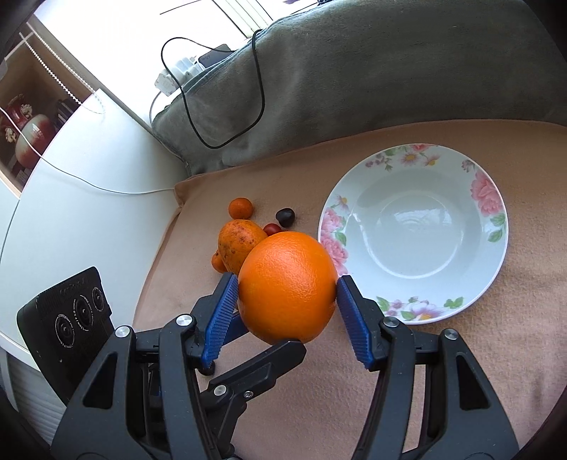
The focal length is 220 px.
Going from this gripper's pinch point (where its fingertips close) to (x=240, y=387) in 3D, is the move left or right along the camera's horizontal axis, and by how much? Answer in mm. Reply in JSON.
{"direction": "left", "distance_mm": 22}

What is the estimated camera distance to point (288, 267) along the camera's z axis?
112 millimetres

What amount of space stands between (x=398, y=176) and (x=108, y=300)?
1.907ft

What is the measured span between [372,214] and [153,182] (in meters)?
0.482

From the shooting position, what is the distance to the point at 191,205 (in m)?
0.485

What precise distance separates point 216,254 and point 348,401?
242 millimetres

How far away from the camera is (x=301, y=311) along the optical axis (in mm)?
105

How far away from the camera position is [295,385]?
6.44 inches

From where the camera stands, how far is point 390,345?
63 mm

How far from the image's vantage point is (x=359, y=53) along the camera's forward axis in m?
0.167

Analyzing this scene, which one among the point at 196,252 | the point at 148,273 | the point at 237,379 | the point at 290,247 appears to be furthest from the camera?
the point at 148,273

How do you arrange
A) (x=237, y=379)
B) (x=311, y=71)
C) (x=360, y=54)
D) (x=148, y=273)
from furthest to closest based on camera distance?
(x=148, y=273) > (x=311, y=71) > (x=360, y=54) > (x=237, y=379)

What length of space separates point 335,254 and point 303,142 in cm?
18.7

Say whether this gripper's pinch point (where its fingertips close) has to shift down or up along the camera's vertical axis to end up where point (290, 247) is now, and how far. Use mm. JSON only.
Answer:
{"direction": "up", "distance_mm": 23}

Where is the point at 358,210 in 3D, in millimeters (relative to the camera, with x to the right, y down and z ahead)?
(76, -13, 219)

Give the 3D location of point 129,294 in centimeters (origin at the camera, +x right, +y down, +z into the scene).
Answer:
(-36.3, 16.6, 39.4)

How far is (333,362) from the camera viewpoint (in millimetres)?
160

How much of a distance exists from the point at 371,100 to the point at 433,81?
84 millimetres

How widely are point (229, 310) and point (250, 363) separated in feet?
0.097

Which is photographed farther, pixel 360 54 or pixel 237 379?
pixel 360 54

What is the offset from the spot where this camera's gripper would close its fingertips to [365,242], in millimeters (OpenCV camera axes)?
(78, -18, 75)

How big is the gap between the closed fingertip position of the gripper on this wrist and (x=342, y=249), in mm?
89

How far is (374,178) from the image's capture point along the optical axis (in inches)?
8.66

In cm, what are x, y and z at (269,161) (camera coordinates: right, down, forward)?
(-2.7, -10.4, 35.9)

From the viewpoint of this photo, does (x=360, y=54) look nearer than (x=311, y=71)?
Yes

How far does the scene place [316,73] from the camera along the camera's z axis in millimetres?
201
